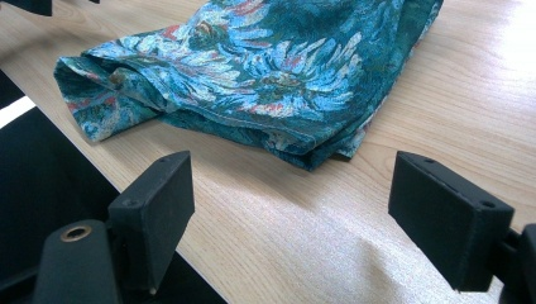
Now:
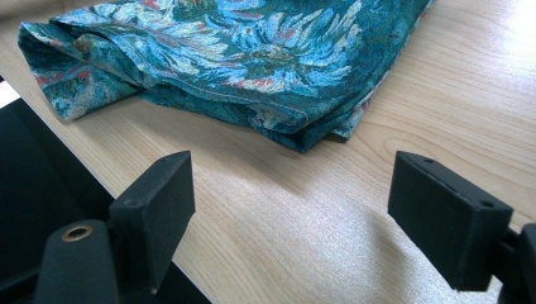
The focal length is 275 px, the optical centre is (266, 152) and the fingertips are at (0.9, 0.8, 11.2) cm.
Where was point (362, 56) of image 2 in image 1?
[362, 83]
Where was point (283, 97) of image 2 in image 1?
[292, 121]
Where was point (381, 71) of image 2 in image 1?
[380, 97]
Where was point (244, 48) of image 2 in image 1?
[255, 75]
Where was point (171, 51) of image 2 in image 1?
[190, 80]
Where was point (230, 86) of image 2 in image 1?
[245, 112]
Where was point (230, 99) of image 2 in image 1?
[246, 124]
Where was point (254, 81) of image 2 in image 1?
[266, 106]
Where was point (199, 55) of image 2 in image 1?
[215, 82]
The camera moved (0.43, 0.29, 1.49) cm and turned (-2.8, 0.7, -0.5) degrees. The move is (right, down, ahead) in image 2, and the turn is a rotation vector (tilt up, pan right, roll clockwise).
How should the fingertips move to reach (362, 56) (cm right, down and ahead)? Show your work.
In image 1: (362, 83)
Lens distortion: small
With the camera's turn undone = (362, 83) rotated by (2.8, -0.7, 0.5) degrees = (360, 70)
Shift in y = 70 − 56 = 14 px
Pixels from centre = 70 − 152 = -82 px
Depth = (focal length × move down − pixels from centre × move ahead) ÷ shift = (275 × 0.29 − (-82) × 1.49) ÷ 14 = (79.75 − (-122.18)) ÷ 14 = 201.93 ÷ 14 = 14.4 cm
Right of the camera = (x − centre x) × depth ÷ focal length = (362 − 266) × 14.4 ÷ 275 = 5.0 cm
Down from the camera = (y − centre y) × depth ÷ focal length = (56 − 152) × 14.4 ÷ 275 = -5.0 cm
From the fingertips = (right, down, depth) − fingertips = (5.0, -5.0, 14.4) − (0.9, 0.8, 11.2) = (4.1, -5.8, 3.2) cm
Between the fingers? no
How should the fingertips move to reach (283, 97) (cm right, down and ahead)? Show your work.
In image 1: (292, 121)
Lens distortion: small
With the camera's turn undone = (292, 121) rotated by (2.8, -0.7, 0.5) degrees = (289, 108)
Shift in y = 108 − 97 = 11 px
Pixels from centre = 108 − 152 = -44 px
Depth = (focal length × move down − pixels from centre × move ahead) ÷ shift = (275 × 0.29 − (-44) × 1.49) ÷ 11 = (79.75 − (-65.56)) ÷ 11 = 145.31 ÷ 11 = 13.2 cm
Right of the camera = (x − centre x) × depth ÷ focal length = (283 − 266) × 13.2 ÷ 275 = 0.8 cm
Down from the camera = (y − centre y) × depth ÷ focal length = (97 − 152) × 13.2 ÷ 275 = -2.6 cm
From the fingertips = (right, down, depth) − fingertips = (0.8, -2.6, 13.2) − (0.9, 0.8, 11.2) = (-0.1, -3.4, 2.0) cm
Between the fingers? no
